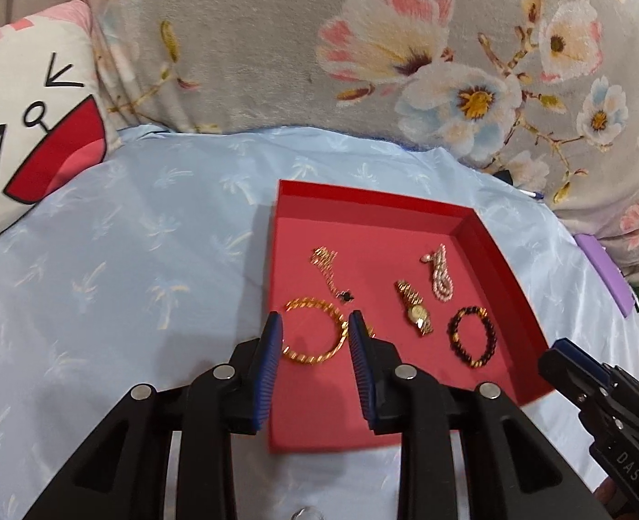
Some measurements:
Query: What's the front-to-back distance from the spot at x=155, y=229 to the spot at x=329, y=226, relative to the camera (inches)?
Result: 2.3 inches.
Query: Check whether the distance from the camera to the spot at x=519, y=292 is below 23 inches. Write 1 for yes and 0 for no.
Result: 1
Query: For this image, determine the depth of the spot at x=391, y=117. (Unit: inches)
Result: 15.8 inches.
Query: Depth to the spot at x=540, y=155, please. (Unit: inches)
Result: 15.9 inches.
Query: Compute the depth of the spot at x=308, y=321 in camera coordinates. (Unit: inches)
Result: 8.9 inches.
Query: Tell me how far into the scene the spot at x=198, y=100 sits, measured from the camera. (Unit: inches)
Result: 14.2 inches.
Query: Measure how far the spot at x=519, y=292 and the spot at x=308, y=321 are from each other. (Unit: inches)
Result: 8.3 inches.
